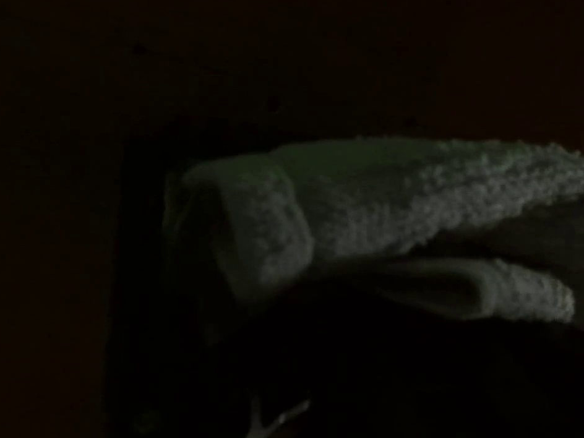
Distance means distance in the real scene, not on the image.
Query: dist the spot at (349, 32) to the spot at (53, 359)? Reply in plain English.
Result: The spot at (349, 32) and the spot at (53, 359) are 0.243 m apart.
Query: How far does the spot at (537, 51) sit from the spot at (35, 81)? Reply in plain English.
Result: The 3D distance between the spot at (35, 81) and the spot at (537, 51) comes to 0.262 m.
Query: depth of the spot at (505, 55)
Reply in plain English.
Result: The distance from the camera to the spot at (505, 55) is 0.250 m.
Query: From this vantage point, how far off is the spot at (53, 359)? Reply in plain English.
Result: Along the camera's viewing axis, the spot at (53, 359) is 0.259 m out.
Query: Is the spot at (35, 81) or is the spot at (537, 51) the farther one from the camera? Reply in plain English.
Result: Comparing the spot at (537, 51) and the spot at (35, 81), the more distant object is the spot at (537, 51).
Query: Find the distance between the spot at (212, 71) and the camera. Reply in plain English.
Result: In this image, the depth of the spot at (212, 71) is roughly 0.229 m.
Query: What's the depth of the spot at (349, 32) in this frame? Reply in plain English.
Result: Measured from the camera, the spot at (349, 32) is 0.234 m away.
